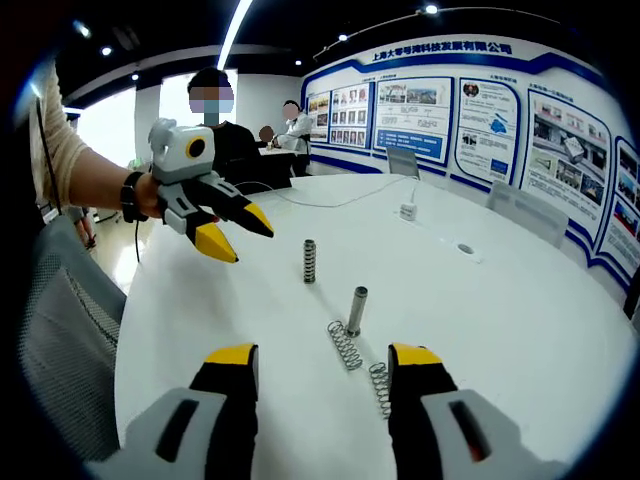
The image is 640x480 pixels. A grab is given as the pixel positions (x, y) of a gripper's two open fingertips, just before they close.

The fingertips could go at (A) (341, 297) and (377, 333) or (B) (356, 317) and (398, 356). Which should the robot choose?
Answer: A

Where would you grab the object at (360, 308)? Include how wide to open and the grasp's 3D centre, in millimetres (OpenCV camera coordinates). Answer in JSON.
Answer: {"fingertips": [[328, 305], [384, 326]], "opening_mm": 57, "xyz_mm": [29, 63, 186]}

